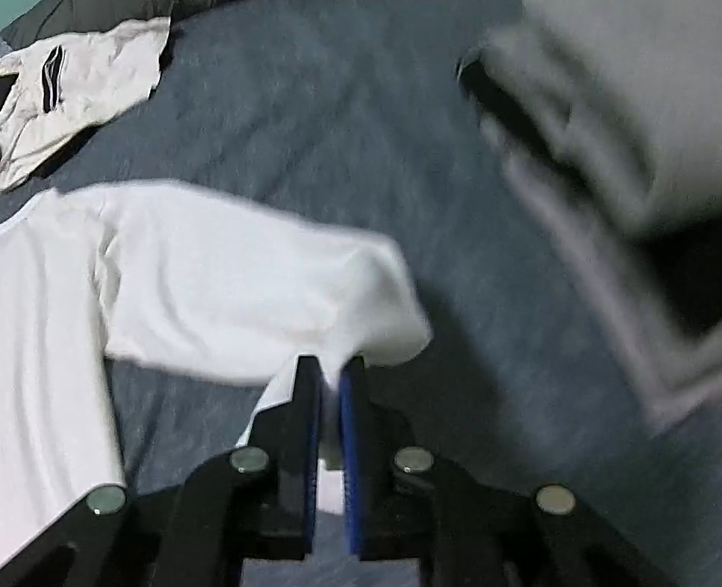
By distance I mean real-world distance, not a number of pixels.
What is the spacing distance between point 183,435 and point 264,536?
23.9 centimetres

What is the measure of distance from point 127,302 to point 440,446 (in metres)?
0.263

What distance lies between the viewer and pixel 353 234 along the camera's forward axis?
0.328 metres

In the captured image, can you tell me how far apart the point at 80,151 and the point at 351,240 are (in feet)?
1.488

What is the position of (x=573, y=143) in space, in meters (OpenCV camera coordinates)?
(0.100, -0.067, 0.190)

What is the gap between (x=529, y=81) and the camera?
0.762 ft

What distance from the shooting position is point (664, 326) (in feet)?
0.629

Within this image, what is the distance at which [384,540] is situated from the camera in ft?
0.220

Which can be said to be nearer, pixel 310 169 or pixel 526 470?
pixel 526 470

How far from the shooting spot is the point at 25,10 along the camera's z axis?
72.9 centimetres

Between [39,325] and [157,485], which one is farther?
[39,325]

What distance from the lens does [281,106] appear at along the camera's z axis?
1.508 ft

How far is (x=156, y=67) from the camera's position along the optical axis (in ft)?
1.899

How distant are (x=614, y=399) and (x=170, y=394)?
11.04 inches

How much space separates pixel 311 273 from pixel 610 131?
8.42 inches

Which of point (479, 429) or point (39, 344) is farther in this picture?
point (39, 344)

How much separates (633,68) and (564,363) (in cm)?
16.1

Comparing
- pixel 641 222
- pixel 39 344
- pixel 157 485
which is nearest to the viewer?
pixel 641 222

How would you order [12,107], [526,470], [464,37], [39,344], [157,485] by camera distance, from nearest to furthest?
[526,470]
[157,485]
[39,344]
[464,37]
[12,107]

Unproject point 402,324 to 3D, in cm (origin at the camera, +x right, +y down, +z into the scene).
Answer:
(1.5, 1.1, 16.1)

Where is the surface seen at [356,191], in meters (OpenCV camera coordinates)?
(-0.003, -0.081, 0.361)

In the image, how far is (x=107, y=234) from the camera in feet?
1.244

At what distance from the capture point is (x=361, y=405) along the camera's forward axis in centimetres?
10.0
